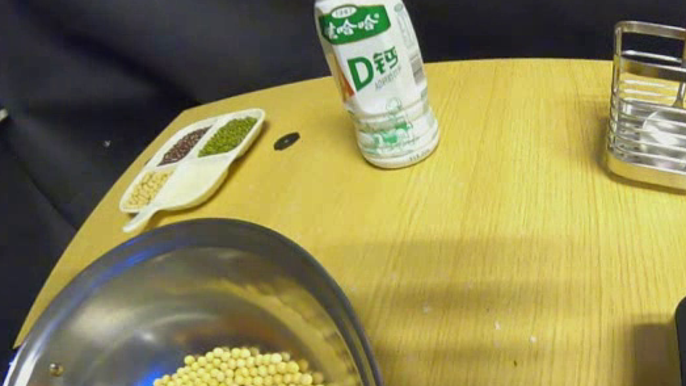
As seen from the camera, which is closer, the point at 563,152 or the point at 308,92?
the point at 563,152

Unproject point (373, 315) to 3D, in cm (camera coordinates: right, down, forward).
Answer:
(1.7, 8.3, 24.2)

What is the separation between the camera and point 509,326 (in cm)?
20.3

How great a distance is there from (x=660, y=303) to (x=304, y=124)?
397 mm

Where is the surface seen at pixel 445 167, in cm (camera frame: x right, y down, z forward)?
(8.0, -2.4, 32.9)

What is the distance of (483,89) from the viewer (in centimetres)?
41.8

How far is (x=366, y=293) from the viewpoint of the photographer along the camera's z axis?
257 millimetres

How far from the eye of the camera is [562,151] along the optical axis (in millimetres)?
303

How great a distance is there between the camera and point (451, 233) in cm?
27.2

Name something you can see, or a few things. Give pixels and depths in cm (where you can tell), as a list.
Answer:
- white bottle (373, 61): 28.8 cm
- wire holder (665, 114)
- pot (175, 303): 21.9 cm

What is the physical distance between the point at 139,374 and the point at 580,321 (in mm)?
261

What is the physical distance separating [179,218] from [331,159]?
0.575ft

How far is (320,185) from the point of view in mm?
364

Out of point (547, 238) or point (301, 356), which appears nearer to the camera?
point (301, 356)

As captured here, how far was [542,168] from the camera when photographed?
0.965ft

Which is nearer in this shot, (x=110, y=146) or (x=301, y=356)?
(x=301, y=356)

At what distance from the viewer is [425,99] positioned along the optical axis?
1.066 feet

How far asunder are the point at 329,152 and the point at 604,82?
11.64 inches
